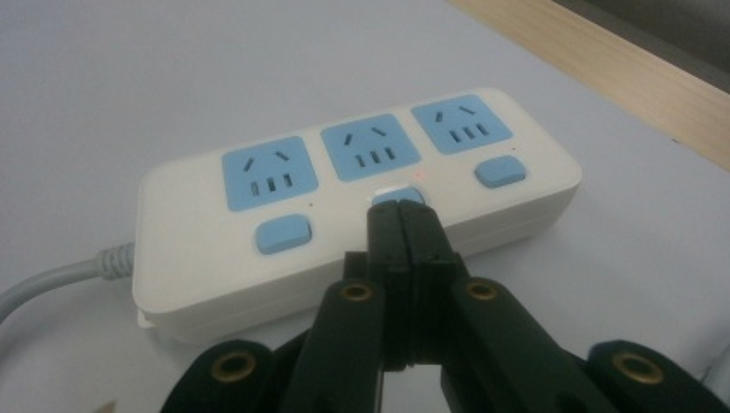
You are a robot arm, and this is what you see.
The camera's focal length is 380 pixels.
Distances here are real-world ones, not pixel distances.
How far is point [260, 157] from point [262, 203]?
The distance of point [260, 157] from point [262, 203] is about 2.4 cm.
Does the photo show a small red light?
Yes
